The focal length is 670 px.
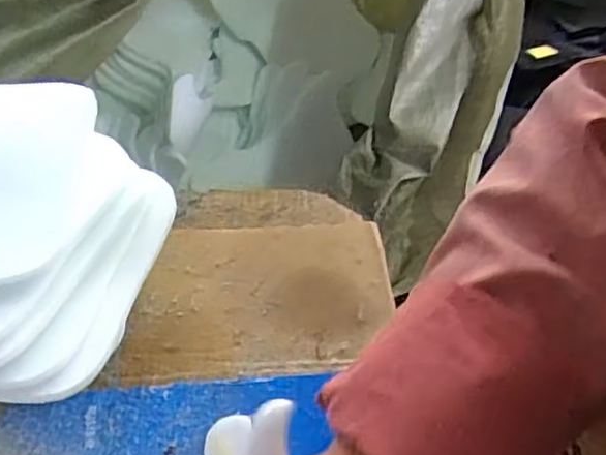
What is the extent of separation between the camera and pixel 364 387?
32.2 cm

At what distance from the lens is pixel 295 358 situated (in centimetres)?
46.3

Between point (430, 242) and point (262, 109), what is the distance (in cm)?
30.3

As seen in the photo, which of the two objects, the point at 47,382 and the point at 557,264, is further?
the point at 47,382

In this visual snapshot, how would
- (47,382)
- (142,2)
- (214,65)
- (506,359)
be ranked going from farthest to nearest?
1. (214,65)
2. (142,2)
3. (47,382)
4. (506,359)

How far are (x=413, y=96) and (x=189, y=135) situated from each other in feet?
0.89

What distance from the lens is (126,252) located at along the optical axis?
43.2 cm

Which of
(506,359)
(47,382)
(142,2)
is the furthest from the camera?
(142,2)

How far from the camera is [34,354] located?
38.0 centimetres

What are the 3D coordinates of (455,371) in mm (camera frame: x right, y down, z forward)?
(64, 63, 306)

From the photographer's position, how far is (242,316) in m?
0.48

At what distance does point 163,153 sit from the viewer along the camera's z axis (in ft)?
2.79

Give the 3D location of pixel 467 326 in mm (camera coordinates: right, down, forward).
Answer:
(71, 44, 315)

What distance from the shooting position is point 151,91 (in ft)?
2.91

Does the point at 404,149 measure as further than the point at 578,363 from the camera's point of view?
Yes

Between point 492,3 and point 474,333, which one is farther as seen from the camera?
point 492,3

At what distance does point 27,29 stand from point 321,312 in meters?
0.41

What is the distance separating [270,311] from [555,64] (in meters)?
0.66

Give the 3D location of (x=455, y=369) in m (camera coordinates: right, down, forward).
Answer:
(0.064, 0.062, 0.307)

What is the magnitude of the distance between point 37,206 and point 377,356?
247 mm

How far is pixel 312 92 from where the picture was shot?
0.95 metres

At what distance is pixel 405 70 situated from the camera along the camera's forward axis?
0.74 m

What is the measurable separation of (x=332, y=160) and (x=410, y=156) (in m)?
0.26
